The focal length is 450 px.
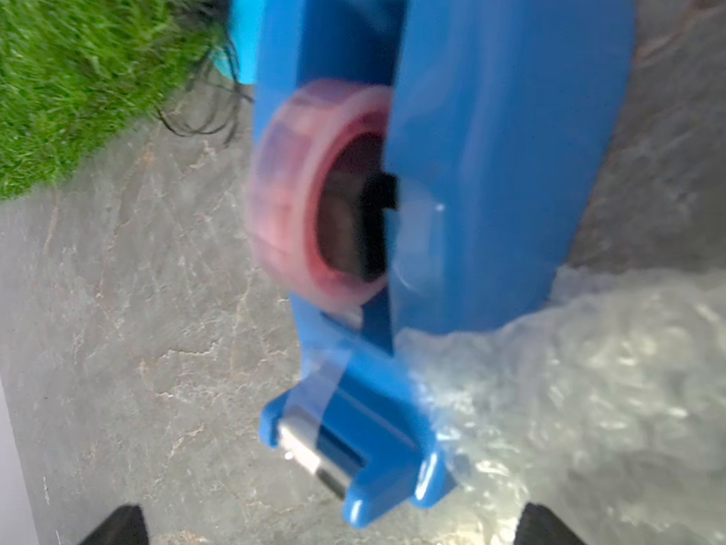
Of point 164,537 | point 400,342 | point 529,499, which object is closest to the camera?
point 400,342

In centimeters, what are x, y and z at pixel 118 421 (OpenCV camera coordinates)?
(-18.0, 10.2, 31.2)

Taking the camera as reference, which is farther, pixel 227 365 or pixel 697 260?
pixel 227 365

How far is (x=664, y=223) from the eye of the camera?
0.091m

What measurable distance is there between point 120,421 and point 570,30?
34.4cm

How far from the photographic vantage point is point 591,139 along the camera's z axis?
0.088 meters

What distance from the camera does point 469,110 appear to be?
0.212 ft

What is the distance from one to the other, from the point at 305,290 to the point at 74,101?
0.601 ft

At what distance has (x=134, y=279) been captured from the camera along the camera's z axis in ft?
0.849

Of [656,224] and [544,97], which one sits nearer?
[544,97]

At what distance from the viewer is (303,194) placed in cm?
7.3

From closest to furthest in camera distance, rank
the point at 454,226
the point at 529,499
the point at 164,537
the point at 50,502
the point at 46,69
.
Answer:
1. the point at 454,226
2. the point at 529,499
3. the point at 46,69
4. the point at 164,537
5. the point at 50,502

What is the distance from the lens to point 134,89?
7.21 inches

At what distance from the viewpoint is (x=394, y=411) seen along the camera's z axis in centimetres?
10.6

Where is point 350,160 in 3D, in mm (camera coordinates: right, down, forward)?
(-2, -18, 77)

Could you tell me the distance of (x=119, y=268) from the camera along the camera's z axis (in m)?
0.272

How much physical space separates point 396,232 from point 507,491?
0.243 feet

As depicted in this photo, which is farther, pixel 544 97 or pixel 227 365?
pixel 227 365

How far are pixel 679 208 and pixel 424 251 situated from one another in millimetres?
52

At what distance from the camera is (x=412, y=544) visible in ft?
0.481

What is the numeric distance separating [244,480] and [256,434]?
0.030 metres

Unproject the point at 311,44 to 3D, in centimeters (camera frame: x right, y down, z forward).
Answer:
(-1.0, -3.9, 8.3)

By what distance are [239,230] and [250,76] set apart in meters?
0.056
